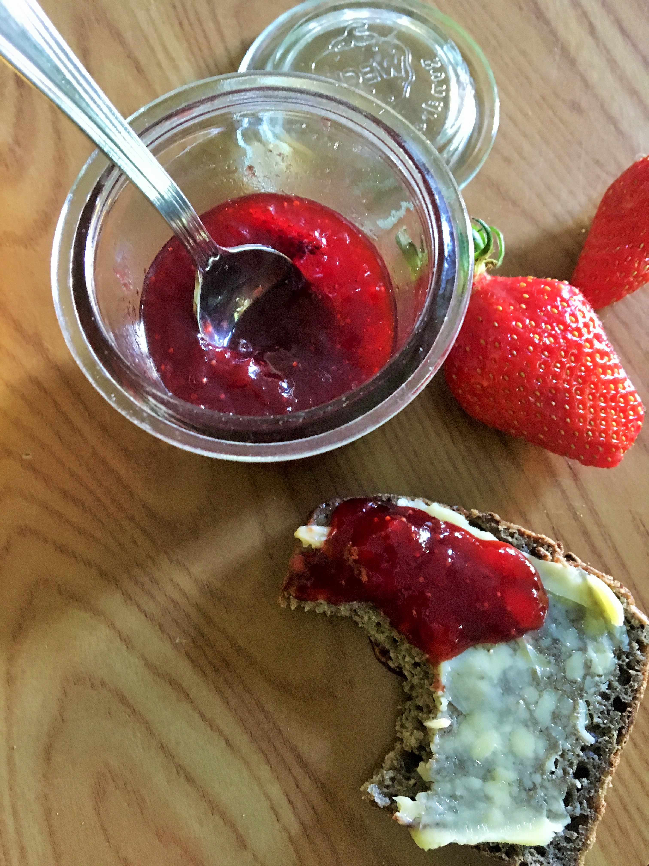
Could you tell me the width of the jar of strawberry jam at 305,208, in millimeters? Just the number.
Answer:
82
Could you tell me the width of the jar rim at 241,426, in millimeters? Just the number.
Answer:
82
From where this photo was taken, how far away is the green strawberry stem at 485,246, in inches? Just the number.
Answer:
8.9
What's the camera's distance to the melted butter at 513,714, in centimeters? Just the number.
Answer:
22.3
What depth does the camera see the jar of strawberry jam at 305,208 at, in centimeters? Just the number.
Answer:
21.4
